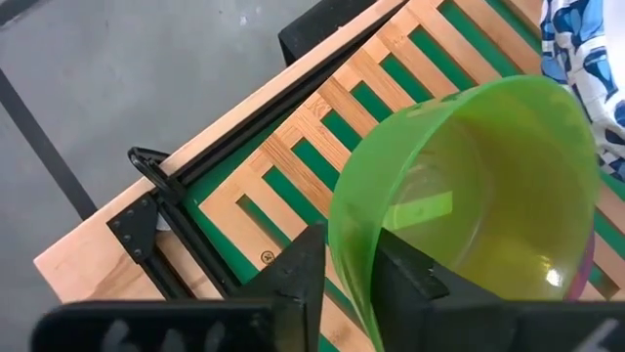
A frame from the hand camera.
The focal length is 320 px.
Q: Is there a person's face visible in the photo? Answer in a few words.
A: No, no face is visible.
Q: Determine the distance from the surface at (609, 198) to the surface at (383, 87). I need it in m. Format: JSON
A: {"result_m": 0.169}
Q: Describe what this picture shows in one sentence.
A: A green cup-like container is at a black gripper's fingers above a slatted wooden surface, with a blue-and-white patterned cloth at the upper right and a grey floor to the left.
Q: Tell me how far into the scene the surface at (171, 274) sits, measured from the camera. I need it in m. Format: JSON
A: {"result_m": 0.262}
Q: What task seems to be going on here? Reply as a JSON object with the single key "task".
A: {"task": "handling a green cup-like container with a gripper over a slatted wooden surface"}
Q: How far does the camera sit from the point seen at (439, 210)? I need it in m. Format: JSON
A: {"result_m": 0.142}
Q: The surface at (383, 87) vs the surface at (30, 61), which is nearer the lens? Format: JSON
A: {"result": "surface at (383, 87)"}
